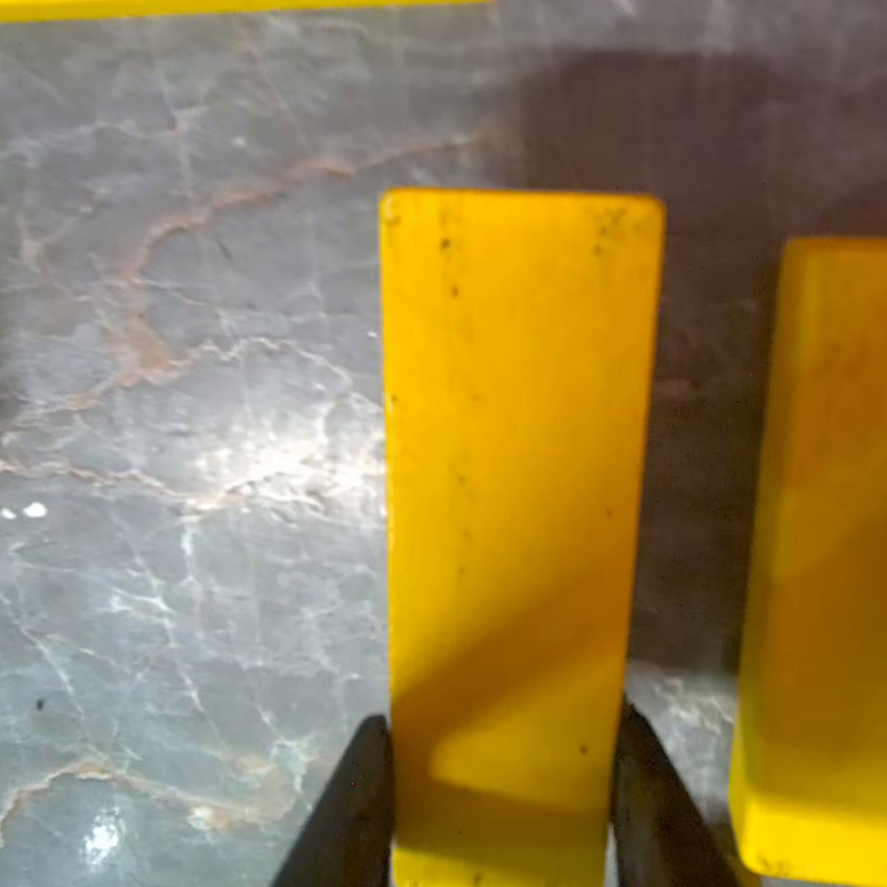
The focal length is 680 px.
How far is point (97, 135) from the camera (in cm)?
10.8
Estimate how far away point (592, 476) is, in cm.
7.9
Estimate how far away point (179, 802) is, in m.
0.140
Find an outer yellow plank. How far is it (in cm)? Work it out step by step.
Location: (523, 276)
Endpoints: (389, 544), (634, 553)
Size in pixels = sqrt((634 - 389)**2 + (553 - 544)**2) = 245 px
Actual size ~ 2.9 cm
Depth = focal length * actual size / size in pixels = 680 * 2.9 / 245 = 8.0 cm
